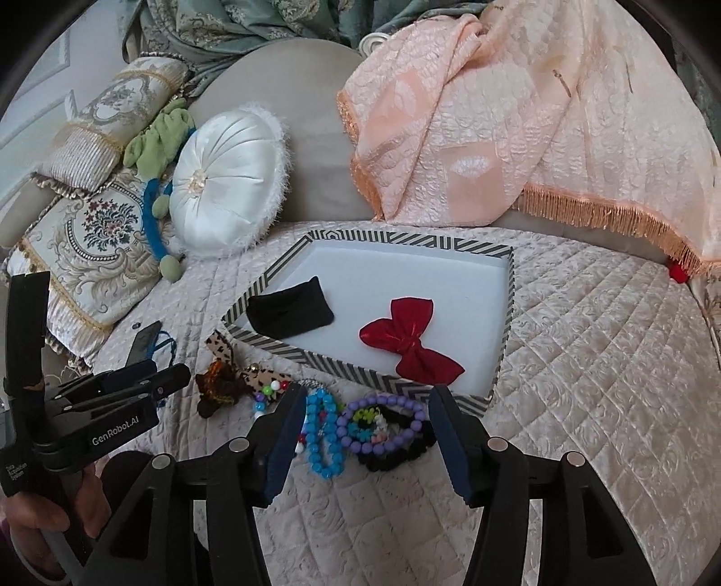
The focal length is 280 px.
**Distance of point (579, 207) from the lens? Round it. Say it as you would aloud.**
thirty-one centimetres

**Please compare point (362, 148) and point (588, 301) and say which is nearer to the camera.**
point (588, 301)

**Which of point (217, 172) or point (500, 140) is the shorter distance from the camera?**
point (500, 140)

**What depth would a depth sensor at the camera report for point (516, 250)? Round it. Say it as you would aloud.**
thirty-seven centimetres

